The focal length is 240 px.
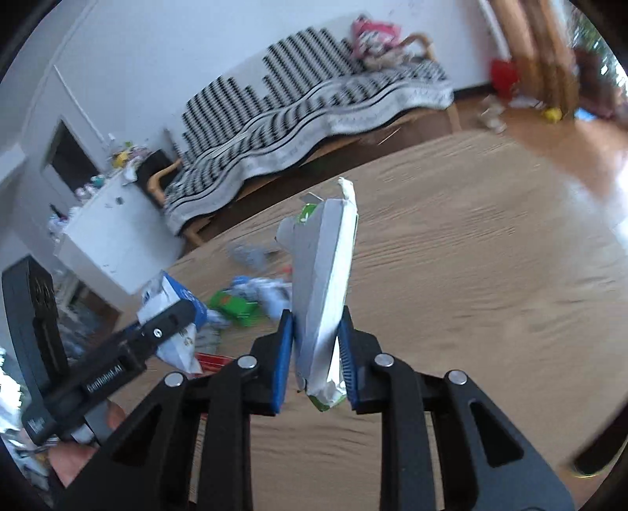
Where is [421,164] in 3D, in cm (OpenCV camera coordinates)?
(18.7, -16.3, 37.2)

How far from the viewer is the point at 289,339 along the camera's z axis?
0.320ft

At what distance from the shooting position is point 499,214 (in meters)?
0.237

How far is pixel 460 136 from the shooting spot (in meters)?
0.372

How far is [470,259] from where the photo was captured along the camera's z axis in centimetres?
22.8

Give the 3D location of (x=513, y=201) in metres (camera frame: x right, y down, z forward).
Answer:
(0.267, -0.076, 0.235)

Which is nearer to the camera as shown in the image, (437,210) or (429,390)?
(429,390)

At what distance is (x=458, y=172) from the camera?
31.7 cm

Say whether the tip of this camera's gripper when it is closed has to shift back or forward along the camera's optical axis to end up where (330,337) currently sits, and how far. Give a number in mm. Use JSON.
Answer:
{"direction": "back", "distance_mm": 25}

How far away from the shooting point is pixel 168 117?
53.28 inches

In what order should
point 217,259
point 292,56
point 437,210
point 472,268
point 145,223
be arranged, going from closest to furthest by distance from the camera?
point 472,268, point 437,210, point 217,259, point 292,56, point 145,223

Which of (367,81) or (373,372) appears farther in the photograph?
(367,81)

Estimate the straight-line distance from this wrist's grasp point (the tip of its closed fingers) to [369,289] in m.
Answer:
0.154

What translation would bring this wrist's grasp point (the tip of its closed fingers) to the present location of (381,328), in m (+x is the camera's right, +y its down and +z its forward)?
(0.067, 0.035, 0.104)

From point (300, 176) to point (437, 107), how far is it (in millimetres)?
1002

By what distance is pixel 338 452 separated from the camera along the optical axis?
166mm

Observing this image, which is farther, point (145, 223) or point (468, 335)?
point (145, 223)

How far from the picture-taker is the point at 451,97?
2.639ft

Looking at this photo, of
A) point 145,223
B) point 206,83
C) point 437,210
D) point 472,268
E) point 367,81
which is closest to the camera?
point 472,268

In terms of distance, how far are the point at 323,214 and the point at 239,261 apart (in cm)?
35.2

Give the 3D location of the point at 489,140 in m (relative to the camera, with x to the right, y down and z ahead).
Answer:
(0.331, -0.222, 0.328)

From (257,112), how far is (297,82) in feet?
1.030

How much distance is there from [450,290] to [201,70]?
187.5 cm

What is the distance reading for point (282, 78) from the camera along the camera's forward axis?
117.5cm

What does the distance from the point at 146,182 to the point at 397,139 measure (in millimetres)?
1853

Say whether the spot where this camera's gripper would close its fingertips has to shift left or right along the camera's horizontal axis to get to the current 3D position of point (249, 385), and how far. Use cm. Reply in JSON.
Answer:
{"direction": "left", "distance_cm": 2.3}

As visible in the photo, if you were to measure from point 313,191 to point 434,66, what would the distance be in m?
0.952
